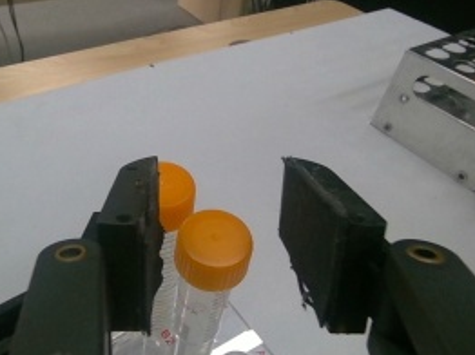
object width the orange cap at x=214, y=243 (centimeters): 2.0
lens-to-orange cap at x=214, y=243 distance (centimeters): 10.5
